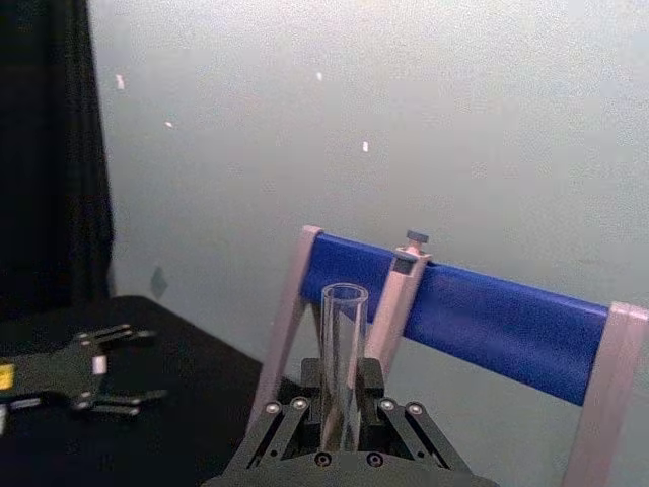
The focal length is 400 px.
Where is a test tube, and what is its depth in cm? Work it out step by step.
Location: (343, 327)
Edge pixels: (321, 366), (358, 367)
Apparent span = √((358 − 321)² + (367 − 366)²) = 37 px
Actual span ≈ 1.3 cm
Depth = focal length × actual span ÷ apparent span = 400 × 1.3 ÷ 37 = 14.1 cm
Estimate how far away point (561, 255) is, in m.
0.377
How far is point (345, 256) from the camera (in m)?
0.398
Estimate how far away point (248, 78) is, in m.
0.601
